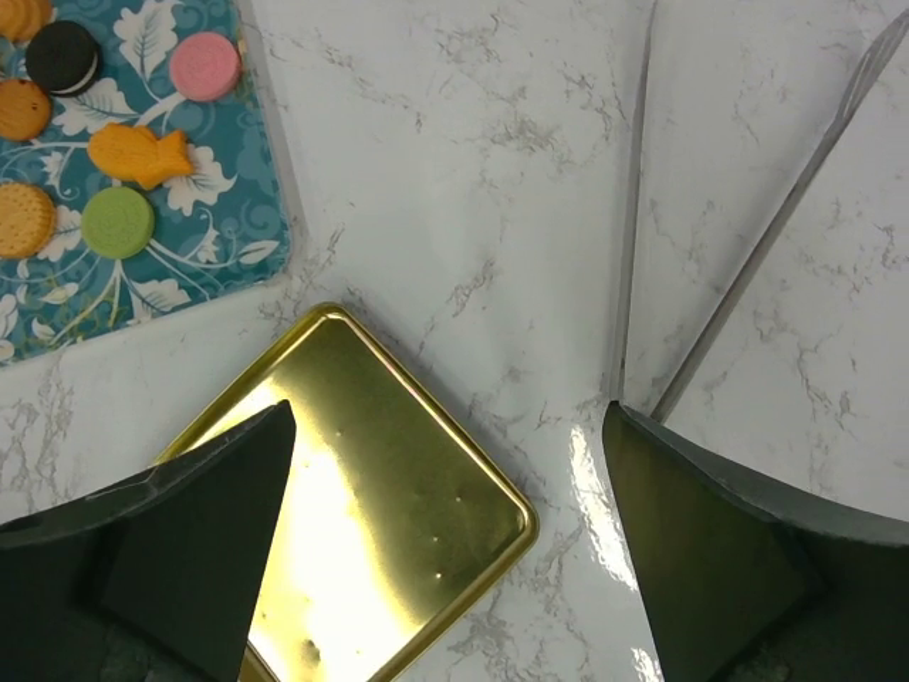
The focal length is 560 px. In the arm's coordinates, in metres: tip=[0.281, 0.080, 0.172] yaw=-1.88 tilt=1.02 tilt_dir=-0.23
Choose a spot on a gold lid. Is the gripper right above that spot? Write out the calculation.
Gold lid: pixel (385, 485)
Going straight down, the gripper lands at: (484, 422)
Error right in the picture ≈ -0.054 m
Error up in the picture ≈ -0.033 m
Picture right, in the arm's axes = (cos(yaw), sin(yaw)) = (cos(-1.88), sin(-1.88)) = (-0.304, -0.953)
Picture up, in the arm's axes = (-sin(yaw), cos(yaw)) = (0.953, -0.304)
Move = error right × picture right + error up × picture up = -0.054 × (-0.304, -0.953) + (-0.033) × (0.953, -0.304) = (-0.015, 0.061) m
New position = tip + move = (0.281, 0.080) + (-0.015, 0.061) = (0.266, 0.141) m
Length of the move = √((-0.015)² + 0.061²) = 0.063 m
Lined up (within 0.02 m)? 0.063 ≥ 0.02, so no
